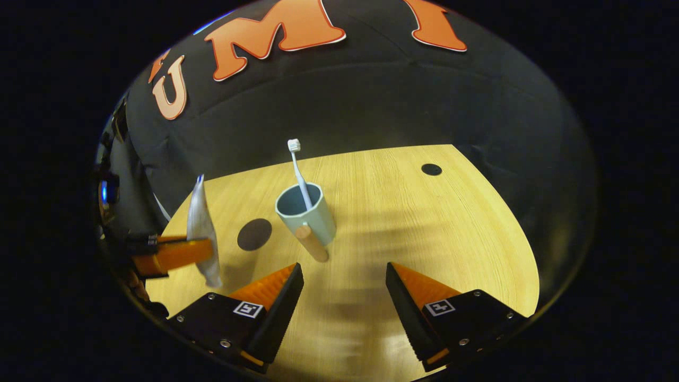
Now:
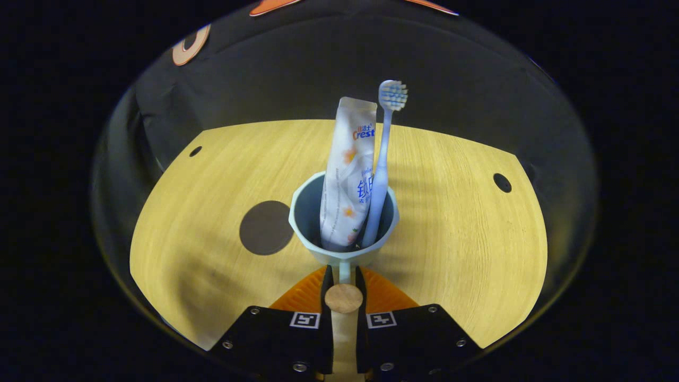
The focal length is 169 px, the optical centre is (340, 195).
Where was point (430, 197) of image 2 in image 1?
[360, 195]
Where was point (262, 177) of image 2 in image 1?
[250, 206]
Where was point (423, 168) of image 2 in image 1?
[355, 179]
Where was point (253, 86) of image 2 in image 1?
[234, 143]
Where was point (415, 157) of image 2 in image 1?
[350, 173]
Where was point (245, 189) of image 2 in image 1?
[240, 215]
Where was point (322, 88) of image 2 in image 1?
[280, 139]
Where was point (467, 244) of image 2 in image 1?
[396, 219]
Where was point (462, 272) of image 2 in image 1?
[396, 239]
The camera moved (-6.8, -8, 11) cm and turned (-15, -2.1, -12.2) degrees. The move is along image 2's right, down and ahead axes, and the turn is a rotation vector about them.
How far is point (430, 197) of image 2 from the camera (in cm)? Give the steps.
Same point in image 1: (360, 195)
Lens distortion: too large to triangulate
Estimated depth ≈ 22.0 cm
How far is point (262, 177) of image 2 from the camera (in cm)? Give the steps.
Same point in image 1: (250, 206)
Lens distortion: too large to triangulate
Estimated depth ≈ 27.3 cm
